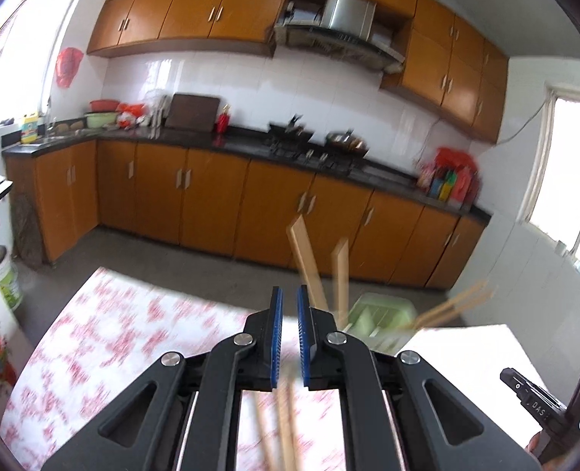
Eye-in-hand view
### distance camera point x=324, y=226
It's roughly 57.1 in from the lens.

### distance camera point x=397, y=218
It's roughly 56.4 in from the lens.

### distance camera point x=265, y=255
It's roughly 60.9 in from the lens.

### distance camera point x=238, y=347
It's roughly 2.9 in from the lens.

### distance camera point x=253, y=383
It's roughly 2.6 in from the lens.

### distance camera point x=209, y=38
It's roughly 41.6 in from the lens.

